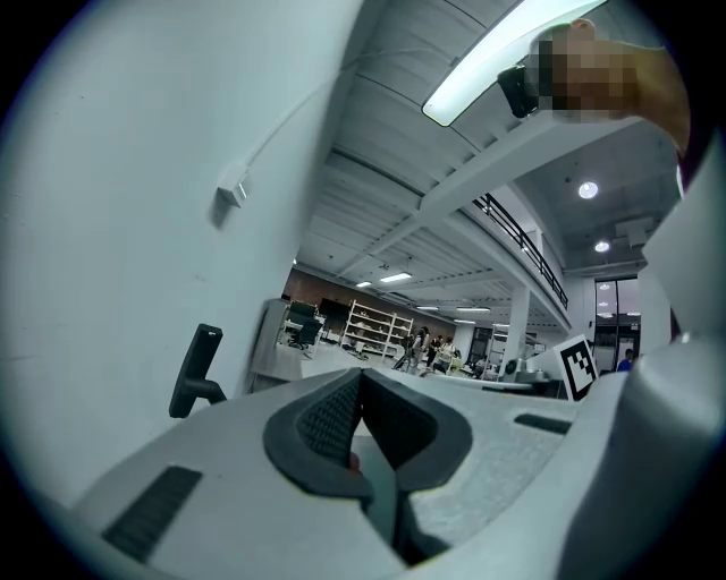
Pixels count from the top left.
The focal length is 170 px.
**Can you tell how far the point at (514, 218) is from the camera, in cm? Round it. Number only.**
245

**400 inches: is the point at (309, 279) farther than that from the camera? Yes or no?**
no

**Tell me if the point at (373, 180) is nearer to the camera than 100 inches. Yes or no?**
yes

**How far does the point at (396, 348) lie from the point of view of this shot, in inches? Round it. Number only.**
174

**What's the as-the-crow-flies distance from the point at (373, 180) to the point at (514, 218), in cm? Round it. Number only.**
291

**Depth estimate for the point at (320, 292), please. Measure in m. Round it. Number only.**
4.20

